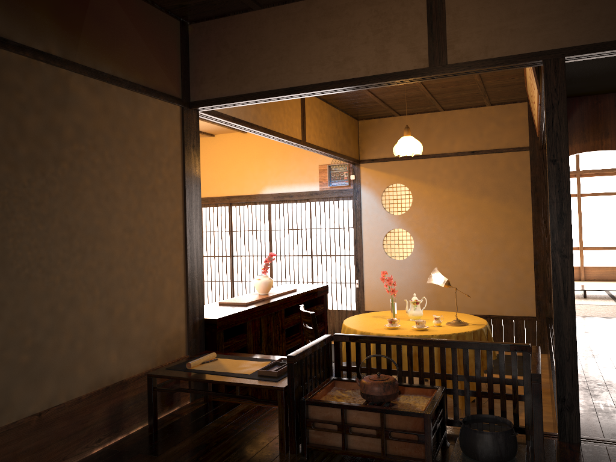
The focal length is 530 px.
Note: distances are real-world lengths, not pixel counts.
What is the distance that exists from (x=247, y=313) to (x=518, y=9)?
2759mm

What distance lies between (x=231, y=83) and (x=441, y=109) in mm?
3843

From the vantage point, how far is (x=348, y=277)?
30.1 ft

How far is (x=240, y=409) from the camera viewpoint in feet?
11.2

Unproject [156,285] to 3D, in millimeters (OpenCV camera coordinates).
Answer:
(-949, 437, 3332)

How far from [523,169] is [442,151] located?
1.00m

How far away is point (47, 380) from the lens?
2.58m

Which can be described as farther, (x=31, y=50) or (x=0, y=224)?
(x=31, y=50)

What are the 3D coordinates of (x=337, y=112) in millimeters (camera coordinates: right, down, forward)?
(358, -1259, 6534)

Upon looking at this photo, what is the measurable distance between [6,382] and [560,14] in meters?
3.25

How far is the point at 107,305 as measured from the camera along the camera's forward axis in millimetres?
2950

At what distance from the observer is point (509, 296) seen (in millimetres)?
6522

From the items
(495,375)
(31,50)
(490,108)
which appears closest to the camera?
(31,50)

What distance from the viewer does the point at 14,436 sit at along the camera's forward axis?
2389 mm

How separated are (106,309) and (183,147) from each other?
1229 mm

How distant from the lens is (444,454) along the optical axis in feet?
8.72

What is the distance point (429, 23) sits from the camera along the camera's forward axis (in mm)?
3063

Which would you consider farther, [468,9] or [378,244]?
[378,244]

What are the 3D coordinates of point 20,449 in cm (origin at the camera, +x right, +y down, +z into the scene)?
(-130, 106, 241)

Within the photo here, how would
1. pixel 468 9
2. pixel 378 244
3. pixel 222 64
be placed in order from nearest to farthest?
pixel 468 9 → pixel 222 64 → pixel 378 244

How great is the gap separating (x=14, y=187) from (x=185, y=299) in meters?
1.44

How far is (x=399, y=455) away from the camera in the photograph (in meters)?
2.47

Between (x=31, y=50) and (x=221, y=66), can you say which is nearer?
(x=31, y=50)
